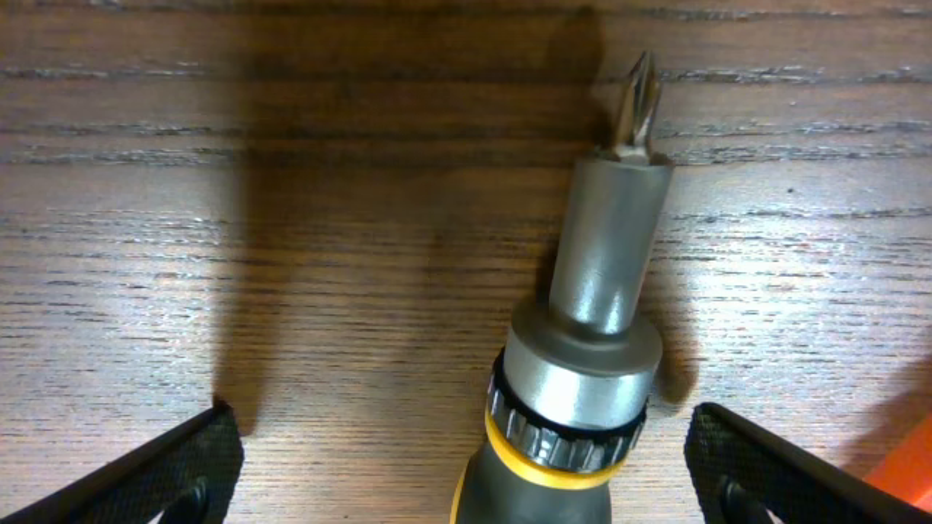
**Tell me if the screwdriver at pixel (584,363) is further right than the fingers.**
yes

